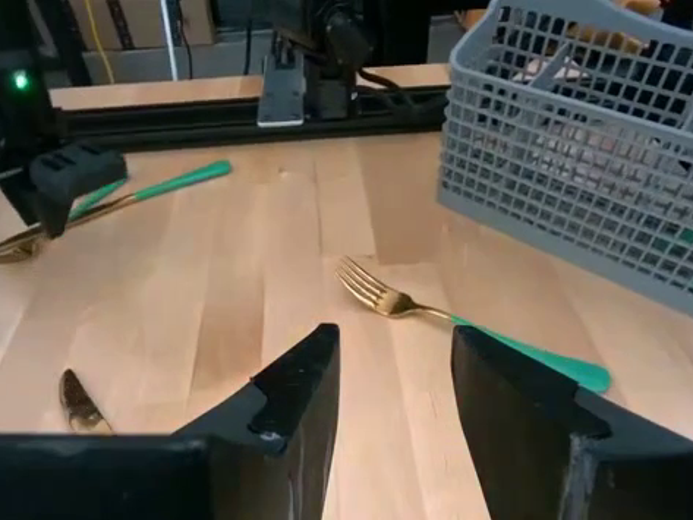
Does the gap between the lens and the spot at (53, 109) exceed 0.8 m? nope
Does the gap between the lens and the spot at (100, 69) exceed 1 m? yep
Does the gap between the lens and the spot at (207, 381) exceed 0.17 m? yep
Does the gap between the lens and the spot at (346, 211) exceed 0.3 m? yep
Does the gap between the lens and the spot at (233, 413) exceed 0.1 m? nope
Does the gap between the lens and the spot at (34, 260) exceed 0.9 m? nope
